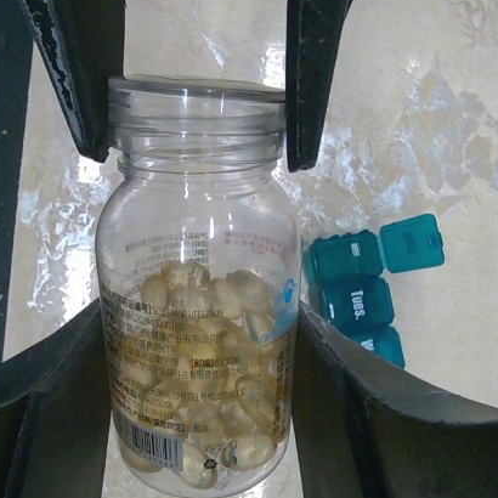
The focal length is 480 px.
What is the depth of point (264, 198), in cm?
10.3
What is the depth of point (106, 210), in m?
0.11
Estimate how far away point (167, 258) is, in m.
0.10
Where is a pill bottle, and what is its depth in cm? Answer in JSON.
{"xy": [199, 247], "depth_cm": 10.0}
